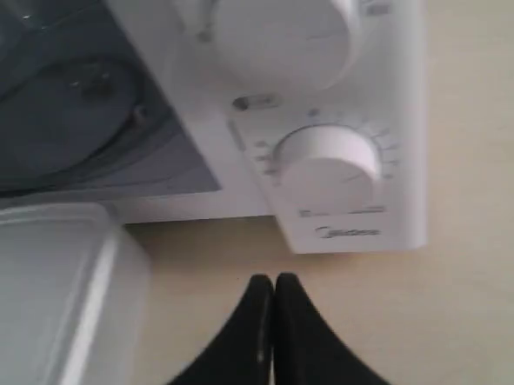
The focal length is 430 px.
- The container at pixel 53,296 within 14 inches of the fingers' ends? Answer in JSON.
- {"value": true}
